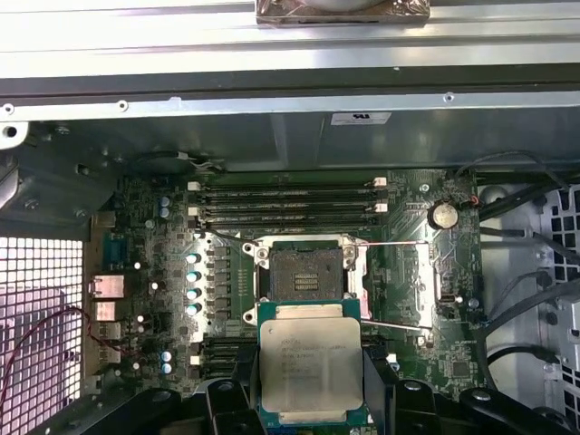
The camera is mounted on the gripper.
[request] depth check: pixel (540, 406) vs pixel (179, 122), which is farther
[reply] Pixel (540, 406)
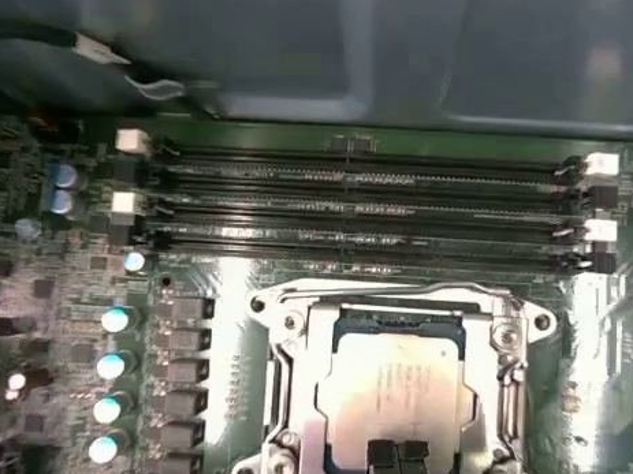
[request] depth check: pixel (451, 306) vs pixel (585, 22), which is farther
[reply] Pixel (451, 306)
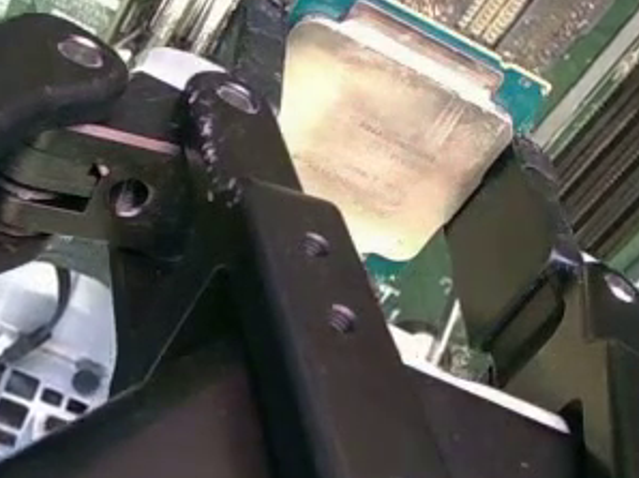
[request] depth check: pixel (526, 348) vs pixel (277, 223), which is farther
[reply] Pixel (526, 348)
